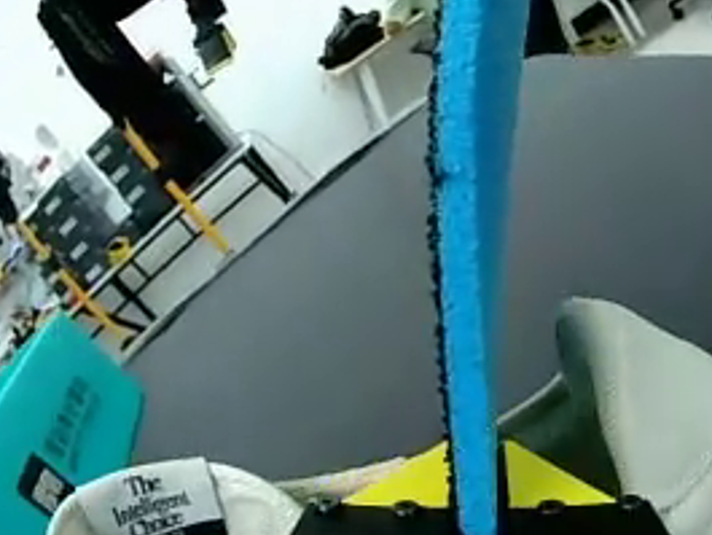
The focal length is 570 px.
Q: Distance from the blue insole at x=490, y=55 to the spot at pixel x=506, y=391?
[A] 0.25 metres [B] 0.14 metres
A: A
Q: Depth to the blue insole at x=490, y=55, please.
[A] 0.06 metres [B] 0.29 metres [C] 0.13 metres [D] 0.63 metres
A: A
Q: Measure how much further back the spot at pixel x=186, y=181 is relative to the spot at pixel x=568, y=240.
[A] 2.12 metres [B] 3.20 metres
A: A
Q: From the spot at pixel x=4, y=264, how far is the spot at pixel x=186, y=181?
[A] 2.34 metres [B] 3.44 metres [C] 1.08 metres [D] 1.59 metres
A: D
